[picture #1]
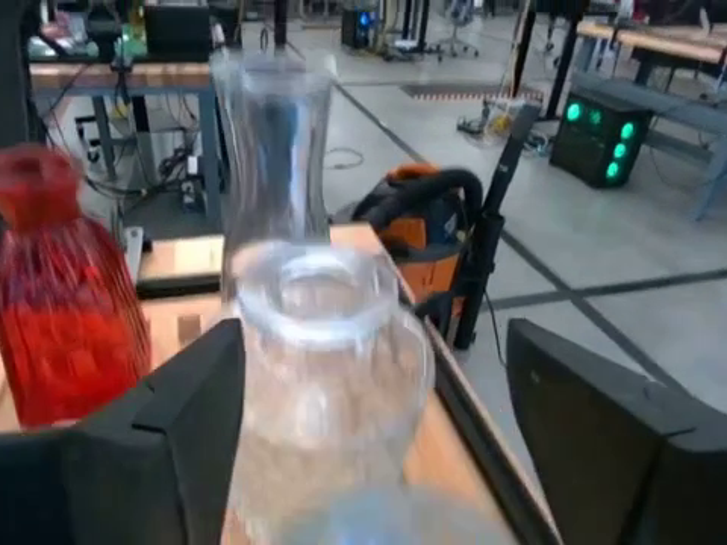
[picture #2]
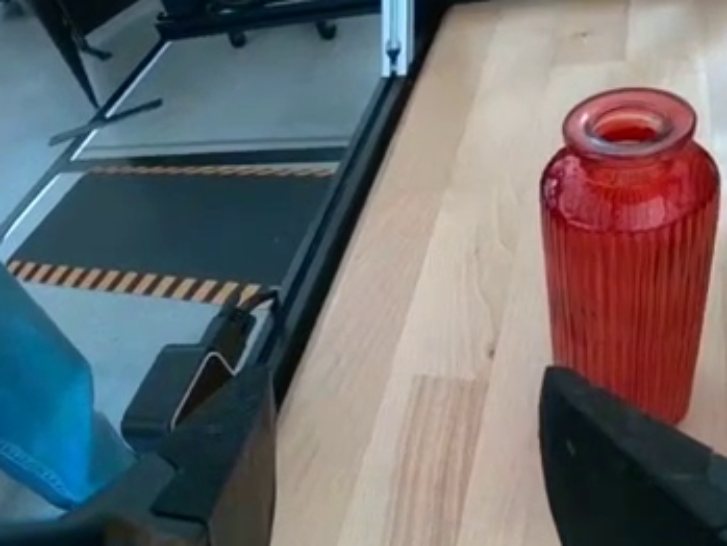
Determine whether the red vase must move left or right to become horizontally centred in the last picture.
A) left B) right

A

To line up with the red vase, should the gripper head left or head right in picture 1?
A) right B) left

B

